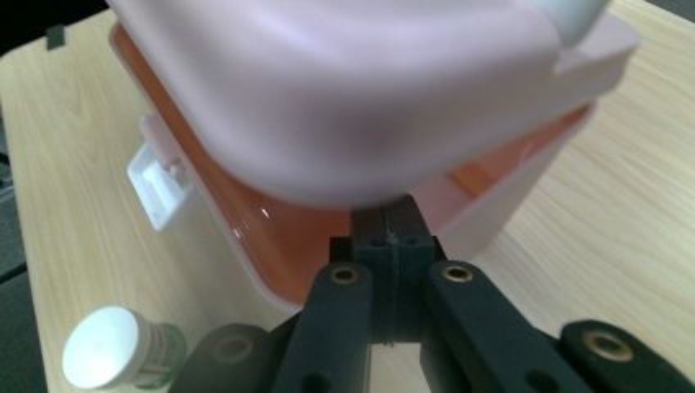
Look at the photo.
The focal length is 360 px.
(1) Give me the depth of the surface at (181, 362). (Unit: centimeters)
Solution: 23.0cm
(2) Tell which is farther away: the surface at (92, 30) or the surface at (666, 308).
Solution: the surface at (92, 30)
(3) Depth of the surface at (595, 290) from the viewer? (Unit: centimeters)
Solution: 22.4cm
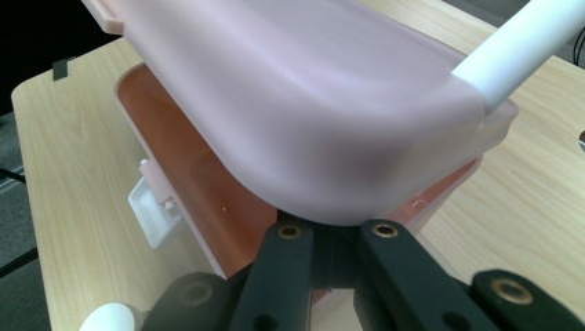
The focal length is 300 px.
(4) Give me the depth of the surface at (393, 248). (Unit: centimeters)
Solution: 6.6cm
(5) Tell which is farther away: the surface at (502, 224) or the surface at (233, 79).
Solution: the surface at (502, 224)
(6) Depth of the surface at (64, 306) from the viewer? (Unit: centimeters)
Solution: 26.5cm
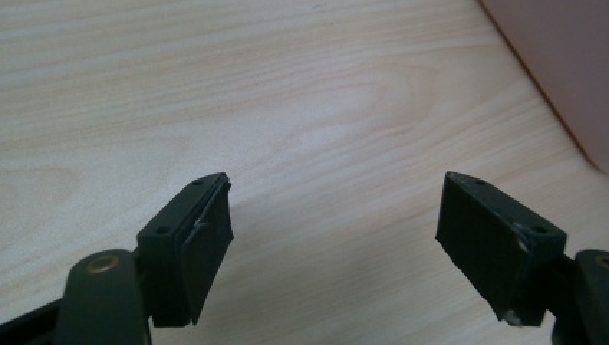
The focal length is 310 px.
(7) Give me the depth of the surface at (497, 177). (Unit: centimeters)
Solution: 15.3cm
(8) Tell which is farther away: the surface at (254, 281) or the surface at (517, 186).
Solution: the surface at (517, 186)
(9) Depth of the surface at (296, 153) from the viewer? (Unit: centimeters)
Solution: 13.8cm
